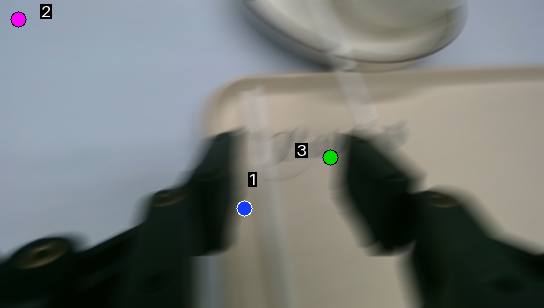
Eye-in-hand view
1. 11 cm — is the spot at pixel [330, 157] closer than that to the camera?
no
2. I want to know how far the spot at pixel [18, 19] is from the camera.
18.2 cm
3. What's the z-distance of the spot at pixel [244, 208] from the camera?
14.9 cm
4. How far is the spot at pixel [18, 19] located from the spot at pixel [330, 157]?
22.2 cm
